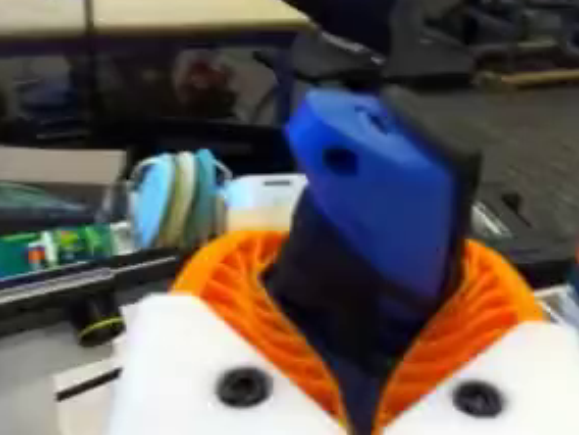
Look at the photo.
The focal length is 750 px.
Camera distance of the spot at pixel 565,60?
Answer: 4.32 metres
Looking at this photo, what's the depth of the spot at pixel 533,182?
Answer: 3.02 metres
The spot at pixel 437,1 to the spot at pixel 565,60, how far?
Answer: 0.89 metres
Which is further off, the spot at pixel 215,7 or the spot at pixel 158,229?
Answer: the spot at pixel 215,7
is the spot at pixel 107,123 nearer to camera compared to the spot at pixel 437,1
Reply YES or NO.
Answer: YES
